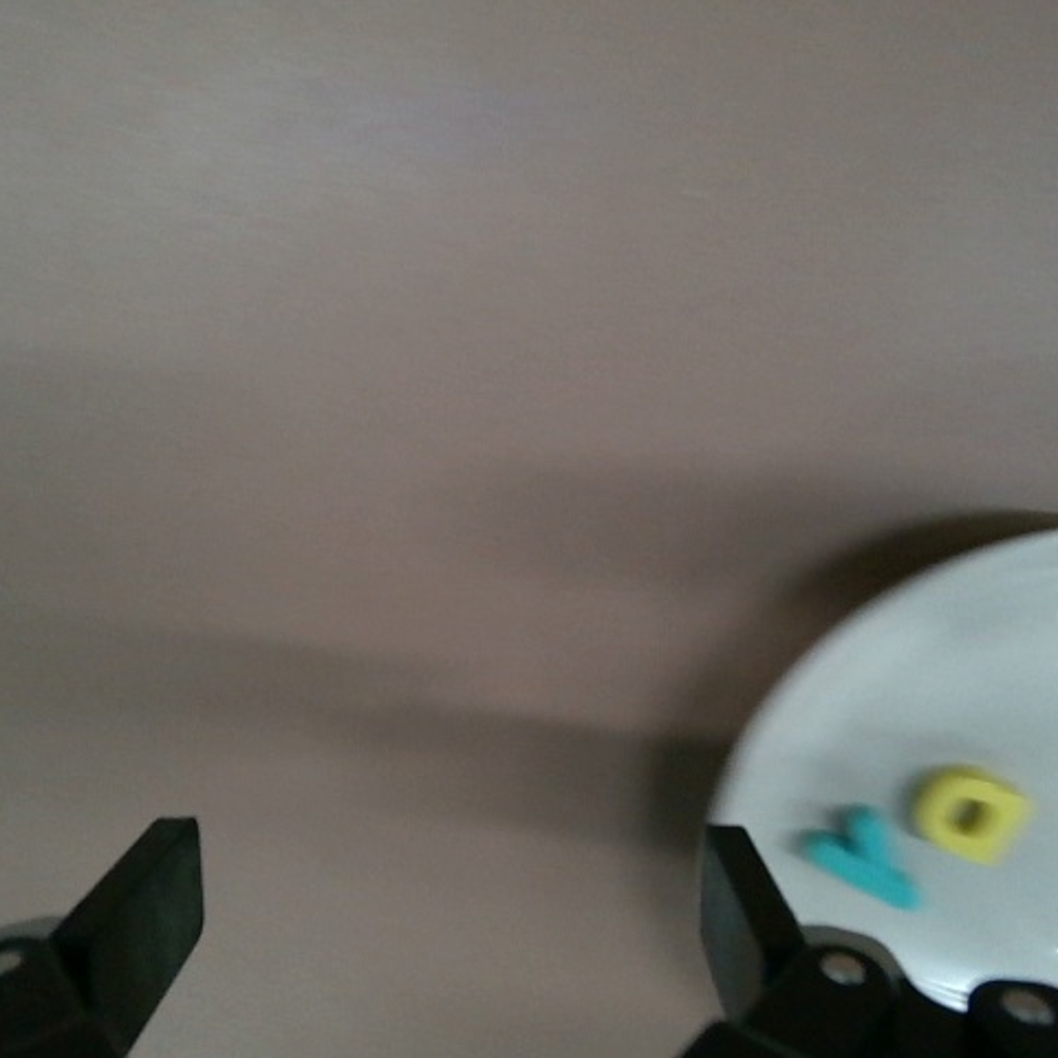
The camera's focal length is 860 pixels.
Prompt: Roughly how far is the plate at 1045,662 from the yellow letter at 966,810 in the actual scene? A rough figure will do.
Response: Roughly 48 millimetres

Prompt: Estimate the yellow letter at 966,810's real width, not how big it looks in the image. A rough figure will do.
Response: Roughly 28 millimetres

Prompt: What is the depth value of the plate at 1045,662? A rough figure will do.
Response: Roughly 231 millimetres

